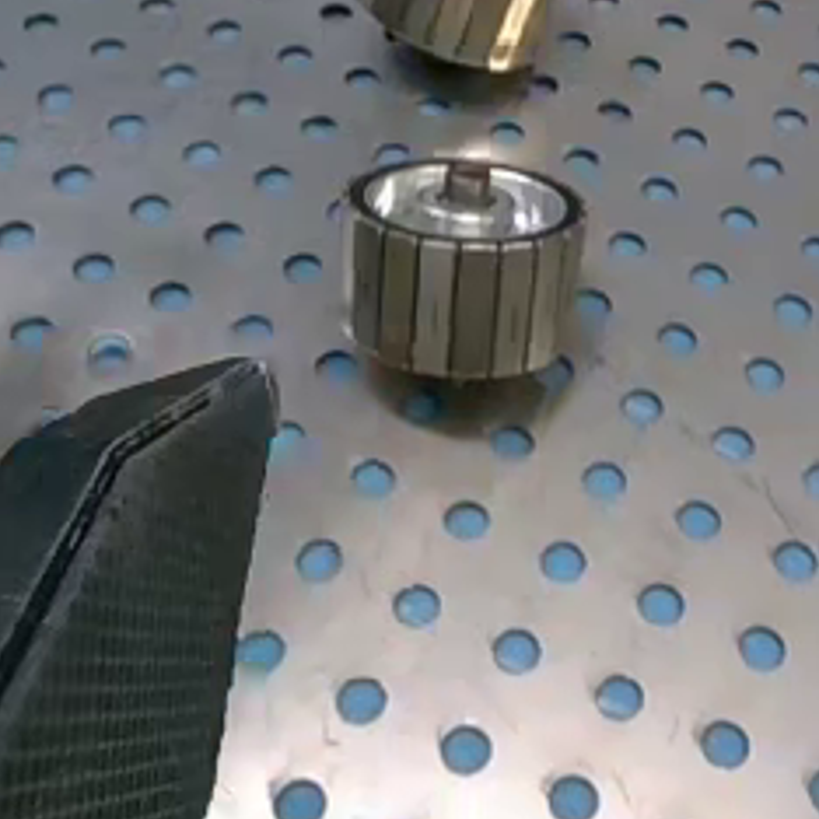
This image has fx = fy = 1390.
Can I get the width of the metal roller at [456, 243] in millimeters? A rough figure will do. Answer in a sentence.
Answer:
It's about 32 mm across.
